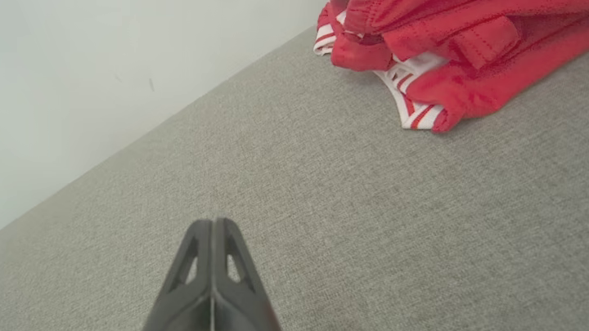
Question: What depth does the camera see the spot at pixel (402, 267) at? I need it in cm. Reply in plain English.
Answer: From the viewpoint of this photo, the spot at pixel (402, 267) is 17.9 centimetres away.

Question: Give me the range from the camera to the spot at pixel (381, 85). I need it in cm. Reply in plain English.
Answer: From the viewpoint of this photo, the spot at pixel (381, 85) is 27.9 centimetres away.

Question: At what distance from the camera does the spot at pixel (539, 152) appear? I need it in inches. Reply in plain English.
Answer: The spot at pixel (539, 152) sits 7.6 inches from the camera.

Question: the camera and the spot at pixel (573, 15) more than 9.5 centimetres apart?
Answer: Yes

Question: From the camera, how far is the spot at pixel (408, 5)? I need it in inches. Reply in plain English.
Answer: Seen from the camera, the spot at pixel (408, 5) lies at a depth of 8.7 inches.

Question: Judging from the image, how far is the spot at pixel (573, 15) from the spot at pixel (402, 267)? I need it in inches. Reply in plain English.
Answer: The real-world distance between the spot at pixel (573, 15) and the spot at pixel (402, 267) is approximately 6.1 inches.

